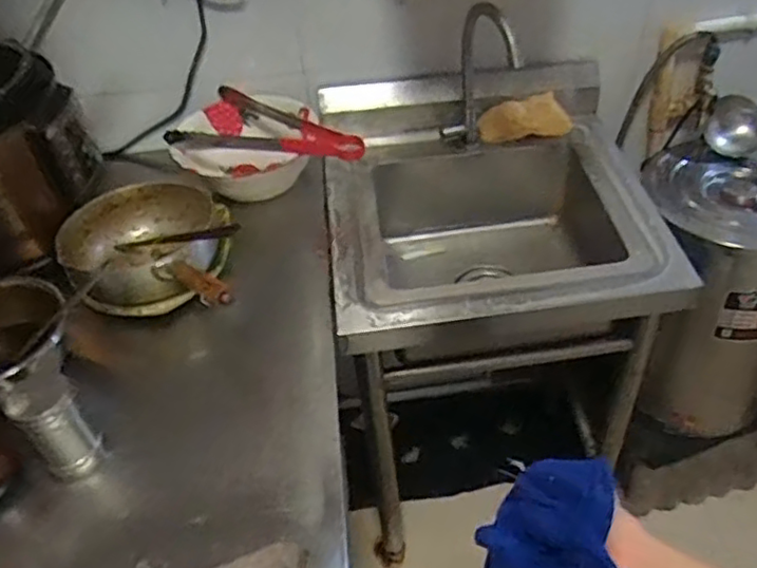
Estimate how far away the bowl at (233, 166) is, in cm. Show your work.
Edges: (171, 157), (308, 157)
True size ≈ 22.3 cm
Size in pixels = 308 − 171 = 137 px
Focal length ≈ 700 px
Depth = focal length × true size / size in pixels = 700 × 22.3 / 137 = 113.9 cm
